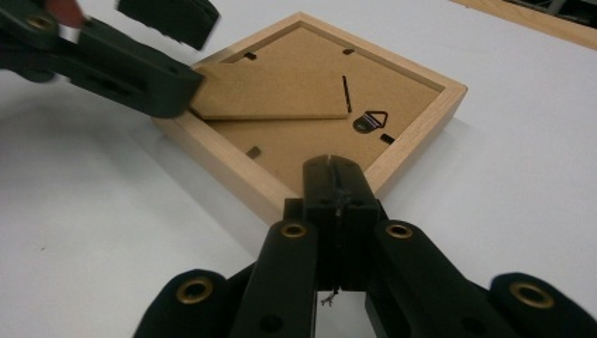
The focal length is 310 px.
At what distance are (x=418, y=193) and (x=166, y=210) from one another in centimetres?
12.3

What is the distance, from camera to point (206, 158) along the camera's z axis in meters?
0.140

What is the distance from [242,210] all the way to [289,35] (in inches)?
4.56

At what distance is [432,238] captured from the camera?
0.453ft

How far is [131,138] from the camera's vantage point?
17.2 centimetres

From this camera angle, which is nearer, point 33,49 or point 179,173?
point 33,49

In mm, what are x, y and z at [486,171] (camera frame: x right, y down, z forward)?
(101, 1, 163)

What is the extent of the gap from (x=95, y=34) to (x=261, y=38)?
0.344 ft

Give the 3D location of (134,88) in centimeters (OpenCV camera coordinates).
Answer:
(-5.6, -2.8, 10.5)

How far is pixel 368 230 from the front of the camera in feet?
0.227

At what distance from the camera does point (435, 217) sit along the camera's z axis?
0.145m

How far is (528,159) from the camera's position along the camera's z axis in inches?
6.63

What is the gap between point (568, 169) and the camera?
0.540 feet

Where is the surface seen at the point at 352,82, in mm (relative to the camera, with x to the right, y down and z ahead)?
(29, -46, 164)

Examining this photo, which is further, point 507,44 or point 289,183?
point 507,44

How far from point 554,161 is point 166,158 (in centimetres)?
21.2

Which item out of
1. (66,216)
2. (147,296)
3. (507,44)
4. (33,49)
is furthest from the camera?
(507,44)

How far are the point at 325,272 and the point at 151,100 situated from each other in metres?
0.085

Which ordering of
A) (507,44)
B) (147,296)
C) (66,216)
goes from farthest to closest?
(507,44), (66,216), (147,296)

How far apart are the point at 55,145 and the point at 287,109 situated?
0.434ft

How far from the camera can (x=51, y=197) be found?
14.7cm

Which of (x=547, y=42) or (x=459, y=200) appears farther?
(x=547, y=42)

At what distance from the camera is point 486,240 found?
0.138 metres
